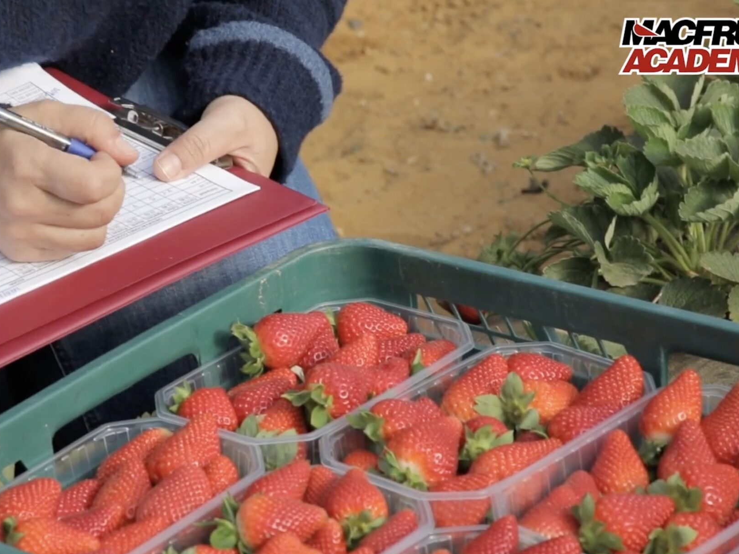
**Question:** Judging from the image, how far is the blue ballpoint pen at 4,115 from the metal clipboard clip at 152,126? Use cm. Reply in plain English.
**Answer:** Going straight from the blue ballpoint pen at 4,115 to the metal clipboard clip at 152,126 covers 16.5 cm.

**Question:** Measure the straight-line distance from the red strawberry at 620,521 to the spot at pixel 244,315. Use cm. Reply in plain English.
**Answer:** The spot at pixel 244,315 lies at a distance from the red strawberry at 620,521 of about 26.9 cm.

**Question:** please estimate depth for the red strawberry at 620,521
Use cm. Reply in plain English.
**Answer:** The camera sees the red strawberry at 620,521 at a depth of 98.5 cm.

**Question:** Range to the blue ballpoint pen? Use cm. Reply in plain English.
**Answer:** The blue ballpoint pen is at a depth of 109.2 cm.

